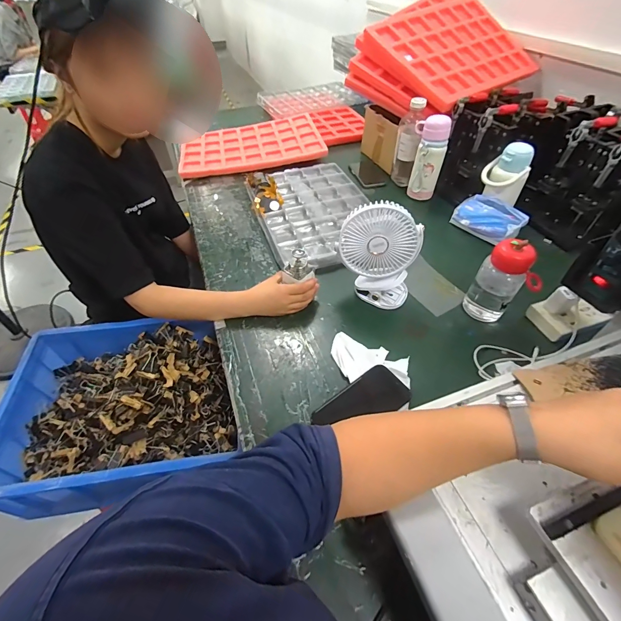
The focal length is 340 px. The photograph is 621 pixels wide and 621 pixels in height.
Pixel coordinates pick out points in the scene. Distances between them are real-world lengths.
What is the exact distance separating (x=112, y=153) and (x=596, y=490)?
0.931 meters

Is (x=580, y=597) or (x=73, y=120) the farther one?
(x=73, y=120)

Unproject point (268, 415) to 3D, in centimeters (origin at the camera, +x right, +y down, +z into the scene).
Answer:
(-7.2, 17.1, 55.4)

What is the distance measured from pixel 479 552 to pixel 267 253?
67.9 cm

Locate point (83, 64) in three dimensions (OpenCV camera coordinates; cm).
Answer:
(-37.3, -40.3, 51.9)

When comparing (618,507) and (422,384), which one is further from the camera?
(422,384)

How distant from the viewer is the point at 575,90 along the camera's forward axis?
1.020 meters

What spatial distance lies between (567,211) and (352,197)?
0.549m

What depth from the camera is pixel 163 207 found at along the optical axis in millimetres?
940

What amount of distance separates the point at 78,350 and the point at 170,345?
245 millimetres

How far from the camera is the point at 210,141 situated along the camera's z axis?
1.229 m

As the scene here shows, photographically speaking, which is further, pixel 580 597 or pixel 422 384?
pixel 422 384

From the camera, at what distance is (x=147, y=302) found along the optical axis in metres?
0.658

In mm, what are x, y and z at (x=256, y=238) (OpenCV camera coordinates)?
(-146, -190, 870)

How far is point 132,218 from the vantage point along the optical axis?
0.762m

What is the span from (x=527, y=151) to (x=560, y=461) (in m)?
0.815

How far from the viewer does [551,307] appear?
26.60 inches

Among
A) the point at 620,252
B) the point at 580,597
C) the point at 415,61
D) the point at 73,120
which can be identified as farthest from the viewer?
the point at 415,61

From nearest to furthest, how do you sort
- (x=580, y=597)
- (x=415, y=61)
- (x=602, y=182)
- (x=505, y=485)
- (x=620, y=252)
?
(x=580, y=597), (x=505, y=485), (x=620, y=252), (x=602, y=182), (x=415, y=61)

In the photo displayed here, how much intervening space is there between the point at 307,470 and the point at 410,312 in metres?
0.475

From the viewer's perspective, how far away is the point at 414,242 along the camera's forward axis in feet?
2.103

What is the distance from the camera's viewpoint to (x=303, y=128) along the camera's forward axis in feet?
4.067

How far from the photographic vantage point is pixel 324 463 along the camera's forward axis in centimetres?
33.1
